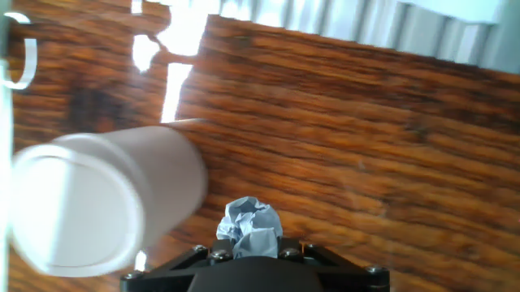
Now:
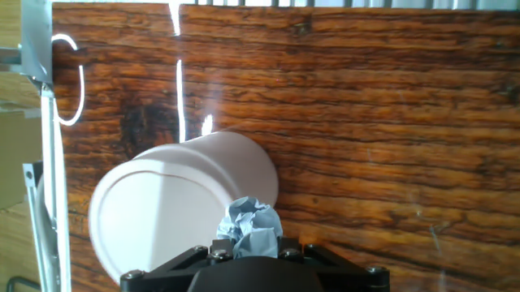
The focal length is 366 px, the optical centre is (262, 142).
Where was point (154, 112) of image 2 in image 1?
[99, 97]
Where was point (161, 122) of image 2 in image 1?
[104, 108]
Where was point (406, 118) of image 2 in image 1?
[326, 141]
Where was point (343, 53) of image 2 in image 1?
[277, 71]
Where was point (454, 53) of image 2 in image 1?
[375, 88]
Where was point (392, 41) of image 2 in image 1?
[321, 68]
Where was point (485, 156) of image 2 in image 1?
[391, 187]
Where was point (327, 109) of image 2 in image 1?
[257, 120]
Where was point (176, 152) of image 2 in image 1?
[91, 146]
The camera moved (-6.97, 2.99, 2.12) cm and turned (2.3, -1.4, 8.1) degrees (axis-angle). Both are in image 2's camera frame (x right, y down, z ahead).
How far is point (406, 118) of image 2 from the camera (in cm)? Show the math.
In image 1: (326, 141)
Lens distortion: small
With the camera's turn undone = (326, 141) rotated by (-2.3, 1.4, -8.1) degrees = (335, 146)
Disparity in x = 335 - 406 = -71 px
Pixels from centre = 335 - 262 = 73 px
Depth = (focal length * move right - pixels from centre * move ahead) / disparity = (366 * (-6.97) - 73 * 2.12) / (-71) = (-2551.02 - 154.76) / (-71) = -2705.78 / (-71) = 38.1 cm
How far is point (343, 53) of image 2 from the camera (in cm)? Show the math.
In image 1: (277, 71)
Lens distortion: small
With the camera's turn undone = (277, 71) rotated by (-2.3, 1.4, -8.1) degrees = (277, 84)
Disparity in x = 277 - 343 = -66 px
Pixels from centre = 277 - 262 = 15 px
Depth = (focal length * move right - pixels from centre * move ahead) / disparity = (366 * (-6.97) - 15 * 2.12) / (-66) = (-2551.02 - 31.8) / (-66) = -2582.82 / (-66) = 39.1 cm
